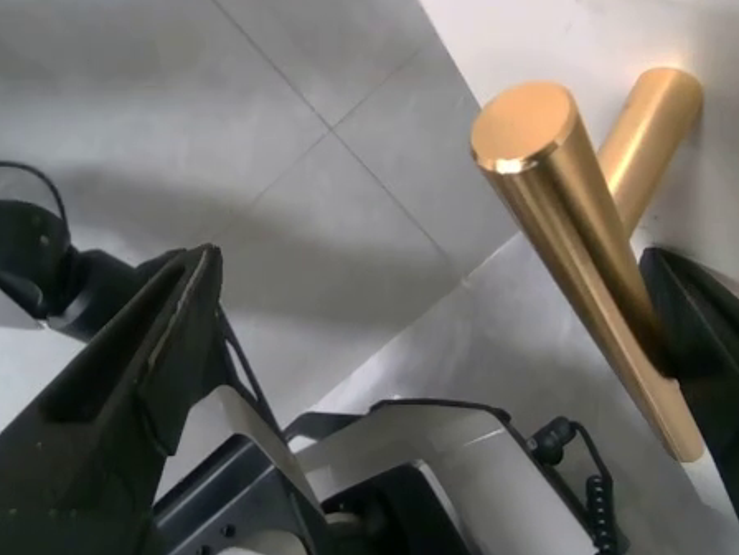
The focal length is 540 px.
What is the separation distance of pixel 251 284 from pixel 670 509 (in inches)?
24.91

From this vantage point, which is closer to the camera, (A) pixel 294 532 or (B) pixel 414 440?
(A) pixel 294 532

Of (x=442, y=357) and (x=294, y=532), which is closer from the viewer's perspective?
(x=294, y=532)

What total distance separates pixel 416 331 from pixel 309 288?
22.6cm

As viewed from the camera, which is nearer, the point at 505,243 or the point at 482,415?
the point at 482,415

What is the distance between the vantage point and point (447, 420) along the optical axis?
1.903 ft

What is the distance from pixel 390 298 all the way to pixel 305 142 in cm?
33.3

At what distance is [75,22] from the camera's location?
0.549 metres

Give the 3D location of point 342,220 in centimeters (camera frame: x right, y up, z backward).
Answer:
(-3.9, 8.3, -79.0)

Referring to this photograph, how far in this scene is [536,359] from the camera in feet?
2.643

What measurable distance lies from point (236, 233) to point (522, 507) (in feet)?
1.652

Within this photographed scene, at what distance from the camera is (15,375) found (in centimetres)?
71.1

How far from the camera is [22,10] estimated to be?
53.2cm

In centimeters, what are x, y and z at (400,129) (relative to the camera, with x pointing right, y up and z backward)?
(4.1, 19.5, -71.3)

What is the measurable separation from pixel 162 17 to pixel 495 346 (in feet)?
2.080

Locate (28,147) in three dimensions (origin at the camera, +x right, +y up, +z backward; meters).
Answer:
(-0.382, 0.146, -0.618)

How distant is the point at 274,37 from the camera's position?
1.958 ft

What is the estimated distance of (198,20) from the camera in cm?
56.9

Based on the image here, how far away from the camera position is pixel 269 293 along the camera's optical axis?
0.850 metres

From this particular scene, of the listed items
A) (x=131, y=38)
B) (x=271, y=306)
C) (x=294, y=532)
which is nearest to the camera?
(x=294, y=532)

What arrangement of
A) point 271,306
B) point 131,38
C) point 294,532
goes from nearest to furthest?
point 294,532 < point 131,38 < point 271,306

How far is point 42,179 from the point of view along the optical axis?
25.30 inches

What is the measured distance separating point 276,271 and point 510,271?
38.4 centimetres
